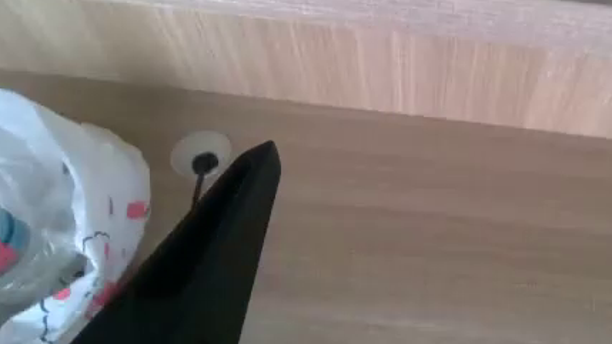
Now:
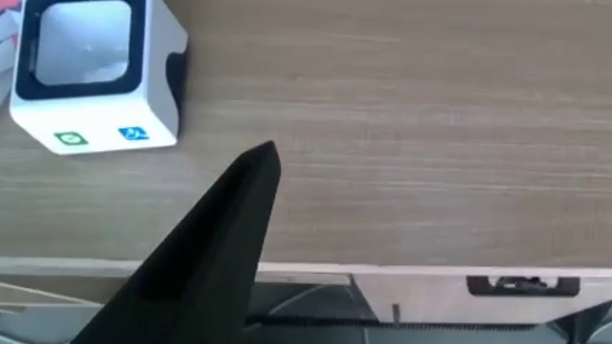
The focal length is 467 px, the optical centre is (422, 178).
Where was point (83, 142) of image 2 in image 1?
out of view
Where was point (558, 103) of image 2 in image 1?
out of view
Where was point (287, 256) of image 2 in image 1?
out of view
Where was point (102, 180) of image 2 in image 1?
out of view
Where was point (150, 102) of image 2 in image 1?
out of view
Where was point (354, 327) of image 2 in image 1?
out of view
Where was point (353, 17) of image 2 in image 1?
out of view
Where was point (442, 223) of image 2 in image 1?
out of view
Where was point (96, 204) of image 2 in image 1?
out of view
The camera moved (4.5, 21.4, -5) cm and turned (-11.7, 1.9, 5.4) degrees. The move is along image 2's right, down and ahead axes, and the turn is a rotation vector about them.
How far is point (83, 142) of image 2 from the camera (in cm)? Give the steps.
Same point in image 1: out of view, so can't triangulate
Depth ≈ 36.0 cm
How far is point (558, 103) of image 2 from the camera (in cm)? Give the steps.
Same point in image 1: out of view, so can't triangulate
Depth ≈ 42.0 cm
